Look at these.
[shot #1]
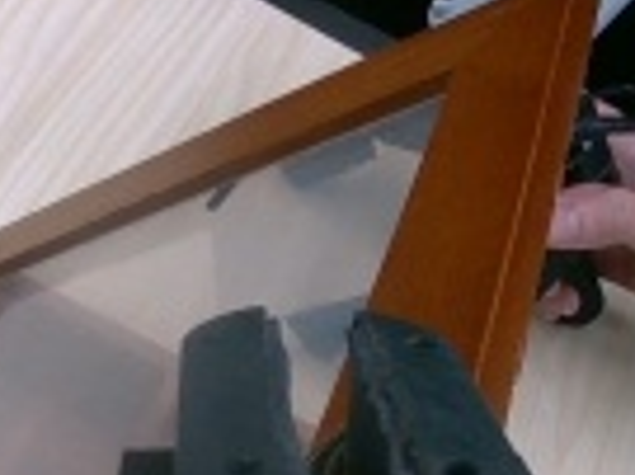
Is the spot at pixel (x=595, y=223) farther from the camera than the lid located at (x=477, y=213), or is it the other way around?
the spot at pixel (x=595, y=223)
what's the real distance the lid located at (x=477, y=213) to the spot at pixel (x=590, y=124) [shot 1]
approx. 0.22 meters
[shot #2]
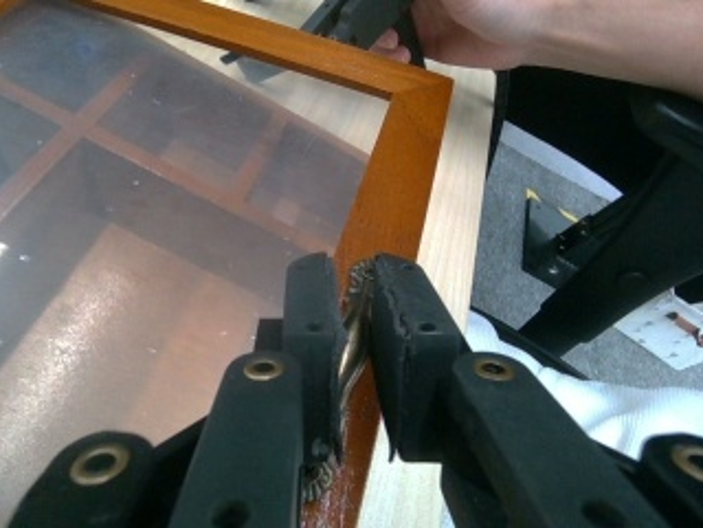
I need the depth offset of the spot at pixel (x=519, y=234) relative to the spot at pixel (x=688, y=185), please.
approx. 1.16 meters
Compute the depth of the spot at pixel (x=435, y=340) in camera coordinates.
approx. 0.08 meters
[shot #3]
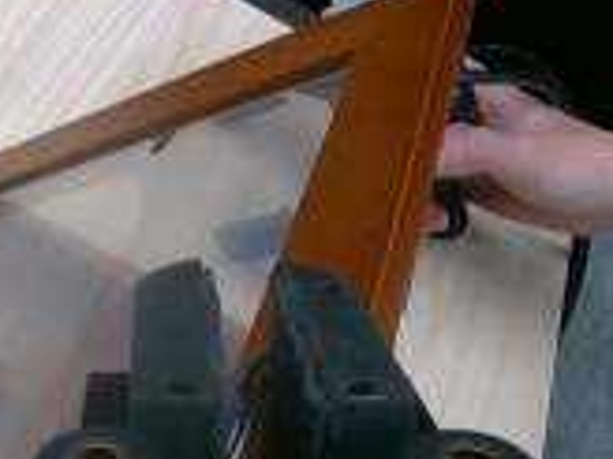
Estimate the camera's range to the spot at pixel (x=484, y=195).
approx. 0.45 meters
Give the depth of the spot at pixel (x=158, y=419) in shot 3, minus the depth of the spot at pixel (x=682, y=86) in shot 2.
-0.25 meters
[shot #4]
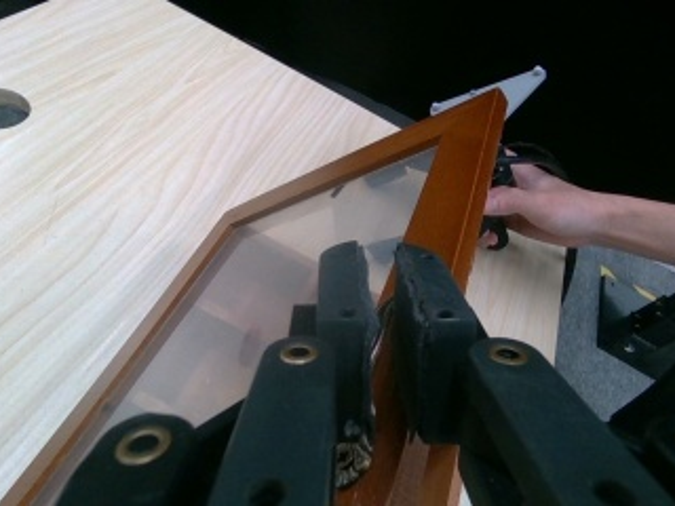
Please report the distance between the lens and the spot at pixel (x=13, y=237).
approx. 0.31 meters
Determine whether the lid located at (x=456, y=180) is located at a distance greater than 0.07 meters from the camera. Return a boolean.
true
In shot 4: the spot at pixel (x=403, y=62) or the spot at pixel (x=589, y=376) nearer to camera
the spot at pixel (x=403, y=62)
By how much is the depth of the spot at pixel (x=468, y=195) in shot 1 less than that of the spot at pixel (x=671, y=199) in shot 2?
0.22 meters
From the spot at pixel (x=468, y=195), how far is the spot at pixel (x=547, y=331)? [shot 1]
approx. 0.31 meters
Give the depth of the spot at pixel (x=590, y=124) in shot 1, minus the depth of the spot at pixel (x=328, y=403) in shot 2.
0.28 meters
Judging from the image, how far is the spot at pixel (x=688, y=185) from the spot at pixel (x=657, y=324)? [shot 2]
approx. 1.22 meters
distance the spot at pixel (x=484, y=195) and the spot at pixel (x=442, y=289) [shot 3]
approx. 0.05 meters
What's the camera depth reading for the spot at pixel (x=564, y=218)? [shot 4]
approx. 0.37 meters
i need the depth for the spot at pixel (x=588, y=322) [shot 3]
approx. 1.60 meters
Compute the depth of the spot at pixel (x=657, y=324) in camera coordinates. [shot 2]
approx. 1.40 meters
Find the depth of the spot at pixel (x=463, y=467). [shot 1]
approx. 0.08 meters
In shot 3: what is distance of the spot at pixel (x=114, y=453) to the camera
approx. 0.07 meters
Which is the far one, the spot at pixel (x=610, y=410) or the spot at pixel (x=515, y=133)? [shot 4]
the spot at pixel (x=610, y=410)
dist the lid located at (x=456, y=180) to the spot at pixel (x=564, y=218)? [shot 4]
approx. 0.25 meters
